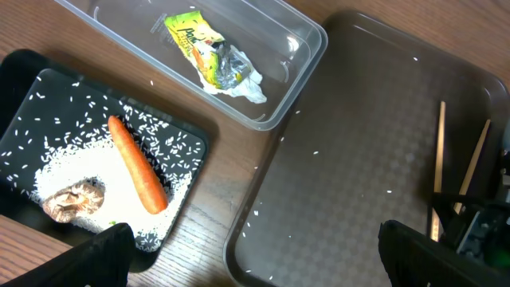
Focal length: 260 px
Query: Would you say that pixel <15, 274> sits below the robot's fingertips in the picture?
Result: Yes.
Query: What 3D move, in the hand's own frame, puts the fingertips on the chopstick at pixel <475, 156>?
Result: Right by 313 mm, down by 106 mm and forward by 252 mm.
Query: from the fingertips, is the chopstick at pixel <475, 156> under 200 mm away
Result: No.
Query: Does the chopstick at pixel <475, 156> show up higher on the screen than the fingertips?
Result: Yes.
